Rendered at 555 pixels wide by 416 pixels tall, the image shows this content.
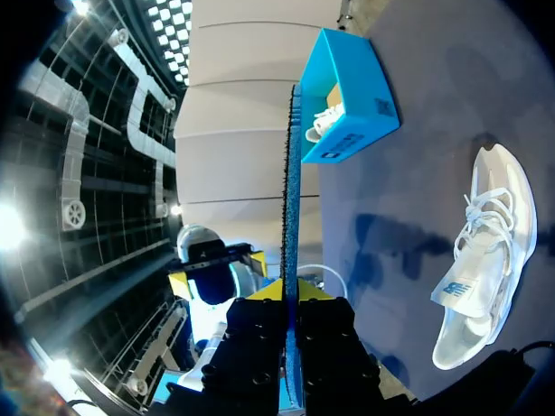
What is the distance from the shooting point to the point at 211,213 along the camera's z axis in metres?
1.860

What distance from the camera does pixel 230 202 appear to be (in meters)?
1.851

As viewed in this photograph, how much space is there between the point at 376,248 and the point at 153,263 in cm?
647.9

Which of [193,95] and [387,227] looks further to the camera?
[193,95]

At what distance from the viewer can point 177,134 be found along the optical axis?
1.577 metres

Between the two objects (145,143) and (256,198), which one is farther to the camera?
(145,143)

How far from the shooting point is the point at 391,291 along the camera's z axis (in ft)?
1.236

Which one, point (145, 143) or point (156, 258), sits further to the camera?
point (156, 258)

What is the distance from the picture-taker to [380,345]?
0.387 meters

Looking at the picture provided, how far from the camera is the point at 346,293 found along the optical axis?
63.6 cm

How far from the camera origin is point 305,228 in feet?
6.666

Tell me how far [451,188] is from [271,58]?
2.195 metres

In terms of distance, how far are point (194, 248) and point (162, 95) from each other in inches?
267.35

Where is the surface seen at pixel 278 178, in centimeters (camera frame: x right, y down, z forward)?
(1.2, -29.0, 183.6)

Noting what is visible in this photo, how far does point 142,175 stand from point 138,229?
5.228 ft

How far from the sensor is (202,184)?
1.772 meters

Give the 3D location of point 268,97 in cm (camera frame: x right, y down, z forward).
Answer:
(-10.8, -117.0, 176.2)
